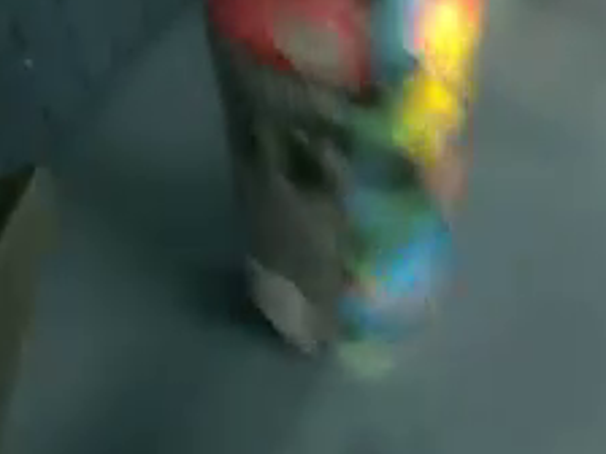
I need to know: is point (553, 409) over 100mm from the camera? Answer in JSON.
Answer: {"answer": true}
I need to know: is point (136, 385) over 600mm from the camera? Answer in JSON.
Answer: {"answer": false}
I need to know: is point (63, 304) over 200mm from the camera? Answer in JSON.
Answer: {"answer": true}
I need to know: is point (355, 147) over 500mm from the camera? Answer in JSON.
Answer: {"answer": false}
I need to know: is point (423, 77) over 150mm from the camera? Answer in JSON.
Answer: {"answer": true}
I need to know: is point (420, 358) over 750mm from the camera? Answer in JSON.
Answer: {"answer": false}
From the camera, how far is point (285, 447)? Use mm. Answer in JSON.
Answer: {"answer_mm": 297}
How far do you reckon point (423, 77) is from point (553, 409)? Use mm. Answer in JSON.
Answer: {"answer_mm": 149}
